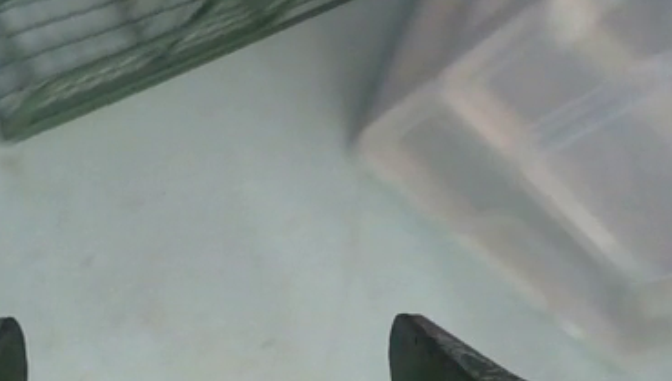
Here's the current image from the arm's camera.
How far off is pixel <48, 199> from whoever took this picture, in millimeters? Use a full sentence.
The camera is separated from pixel <48, 199> by 321 millimetres.
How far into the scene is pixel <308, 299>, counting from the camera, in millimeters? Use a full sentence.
From where the picture was taken, pixel <308, 299> is about 387 millimetres away.
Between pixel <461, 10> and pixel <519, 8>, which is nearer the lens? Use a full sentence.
Looking at pixel <519, 8> and pixel <461, 10>, the camera sits closer to pixel <519, 8>.
